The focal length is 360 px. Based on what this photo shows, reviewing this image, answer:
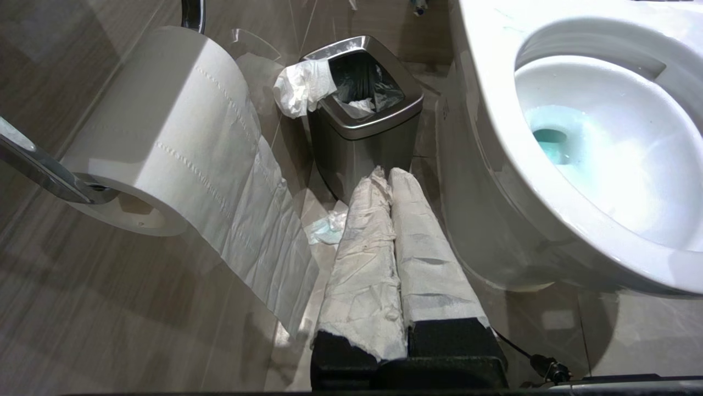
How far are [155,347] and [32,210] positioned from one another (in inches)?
7.34

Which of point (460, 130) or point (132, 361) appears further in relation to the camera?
point (460, 130)

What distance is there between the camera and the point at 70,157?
156 mm

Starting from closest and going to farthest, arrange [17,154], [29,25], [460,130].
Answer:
[17,154], [29,25], [460,130]

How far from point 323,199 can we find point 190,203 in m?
0.705

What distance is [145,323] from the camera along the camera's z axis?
31.9cm

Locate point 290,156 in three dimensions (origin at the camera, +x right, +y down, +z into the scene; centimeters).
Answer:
(-12.7, -10.1, 73.7)

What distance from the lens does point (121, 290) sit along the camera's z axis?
28.6 cm

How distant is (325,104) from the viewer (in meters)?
0.633

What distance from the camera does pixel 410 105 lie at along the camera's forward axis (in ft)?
2.070

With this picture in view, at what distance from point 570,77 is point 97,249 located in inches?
27.58

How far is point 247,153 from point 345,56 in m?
0.540

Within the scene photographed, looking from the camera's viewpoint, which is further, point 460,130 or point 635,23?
point 460,130

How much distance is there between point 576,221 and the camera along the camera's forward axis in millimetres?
365

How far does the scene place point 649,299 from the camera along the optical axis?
730 mm

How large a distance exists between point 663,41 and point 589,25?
10.3 centimetres

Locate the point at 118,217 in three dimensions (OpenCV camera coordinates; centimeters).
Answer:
(-12.9, 0.6, 19.5)

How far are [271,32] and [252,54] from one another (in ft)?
0.259

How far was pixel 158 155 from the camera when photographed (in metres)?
0.169

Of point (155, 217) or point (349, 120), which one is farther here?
point (349, 120)

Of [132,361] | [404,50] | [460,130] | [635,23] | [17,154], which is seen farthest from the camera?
[404,50]

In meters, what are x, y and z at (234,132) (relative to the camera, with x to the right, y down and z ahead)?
(-0.074, -0.046, 0.223)

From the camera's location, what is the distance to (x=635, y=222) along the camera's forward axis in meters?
0.492
